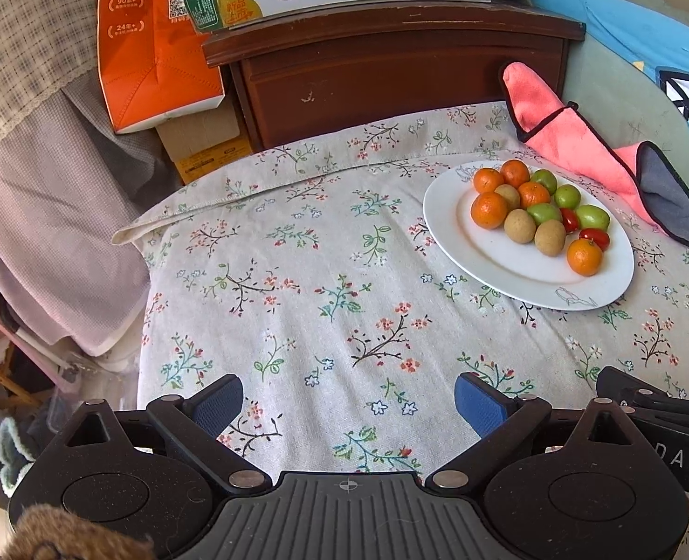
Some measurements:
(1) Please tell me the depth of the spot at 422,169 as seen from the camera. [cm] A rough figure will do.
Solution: 36 centimeters
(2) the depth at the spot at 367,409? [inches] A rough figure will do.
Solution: 8 inches
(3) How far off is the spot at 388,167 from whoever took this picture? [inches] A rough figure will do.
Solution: 15 inches
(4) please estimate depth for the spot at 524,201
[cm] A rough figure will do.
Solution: 28 centimeters
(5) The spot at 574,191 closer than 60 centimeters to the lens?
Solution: yes
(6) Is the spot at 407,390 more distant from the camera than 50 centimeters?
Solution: no
